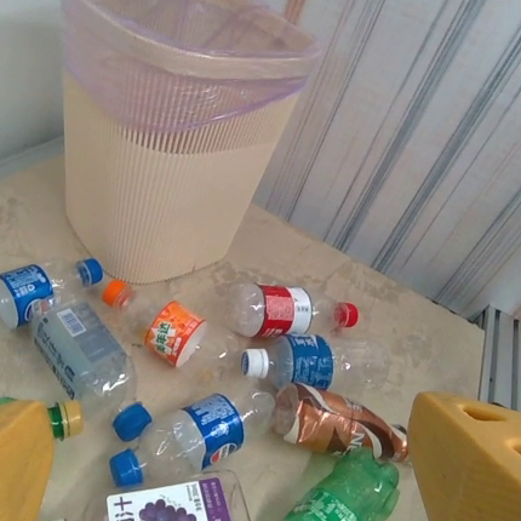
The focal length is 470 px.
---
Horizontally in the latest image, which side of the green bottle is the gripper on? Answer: left
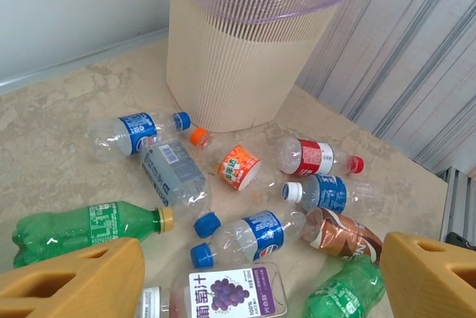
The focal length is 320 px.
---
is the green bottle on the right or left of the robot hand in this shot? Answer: left
